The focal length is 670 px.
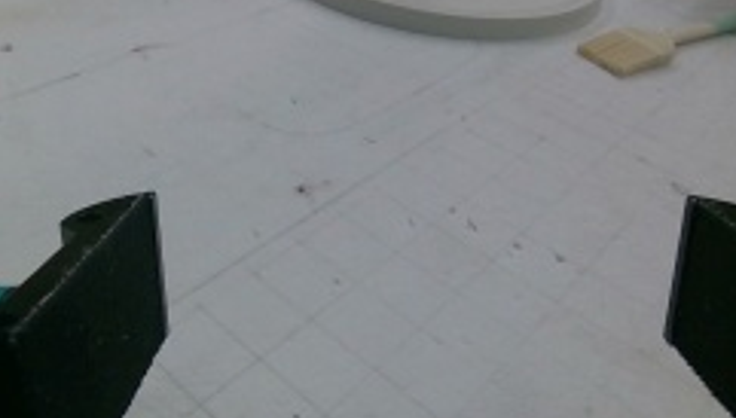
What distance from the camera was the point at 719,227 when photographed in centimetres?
9.3

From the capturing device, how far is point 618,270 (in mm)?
217

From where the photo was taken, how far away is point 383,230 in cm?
21.7

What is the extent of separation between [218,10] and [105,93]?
0.094 m

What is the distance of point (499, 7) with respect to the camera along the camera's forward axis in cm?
34.8

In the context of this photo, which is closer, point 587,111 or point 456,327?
point 456,327

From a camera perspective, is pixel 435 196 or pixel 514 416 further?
pixel 435 196

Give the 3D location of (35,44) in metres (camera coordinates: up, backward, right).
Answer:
(0.071, -0.281, -0.144)

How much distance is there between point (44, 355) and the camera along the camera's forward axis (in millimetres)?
69

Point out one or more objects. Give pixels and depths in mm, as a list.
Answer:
- brush (682, 41): 370 mm

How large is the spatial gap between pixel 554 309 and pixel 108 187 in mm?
146

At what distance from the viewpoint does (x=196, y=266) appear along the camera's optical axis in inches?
7.61

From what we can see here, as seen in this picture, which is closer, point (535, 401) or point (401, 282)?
point (535, 401)

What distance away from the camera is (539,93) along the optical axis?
303mm

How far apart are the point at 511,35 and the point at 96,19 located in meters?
0.205

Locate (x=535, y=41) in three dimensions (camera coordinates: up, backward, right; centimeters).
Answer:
(8.8, -34.6, 8.7)

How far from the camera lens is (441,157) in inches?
9.96

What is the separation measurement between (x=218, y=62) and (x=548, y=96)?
0.149 m
